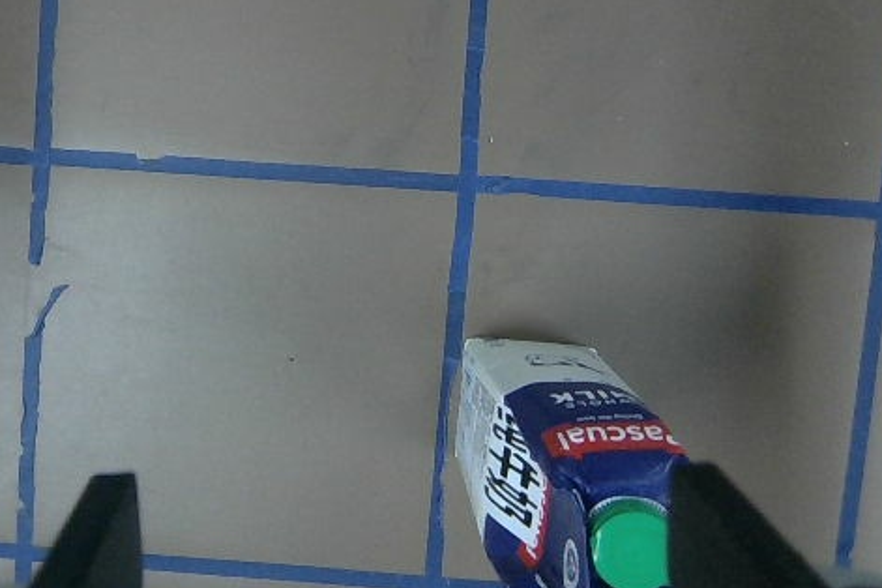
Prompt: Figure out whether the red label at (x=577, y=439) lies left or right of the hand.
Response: Right

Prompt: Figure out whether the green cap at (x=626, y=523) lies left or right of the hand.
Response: Right

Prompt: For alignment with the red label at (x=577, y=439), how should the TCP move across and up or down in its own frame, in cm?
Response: 8.3 centimeters right and 6.2 centimeters down

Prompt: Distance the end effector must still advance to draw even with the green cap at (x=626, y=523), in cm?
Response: Approximately 14.5 centimeters

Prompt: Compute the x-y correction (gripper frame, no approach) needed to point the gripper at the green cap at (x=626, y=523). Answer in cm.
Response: 9.3 centimeters right and 8.2 centimeters down

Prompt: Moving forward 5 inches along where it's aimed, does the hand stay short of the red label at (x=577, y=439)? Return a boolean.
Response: True

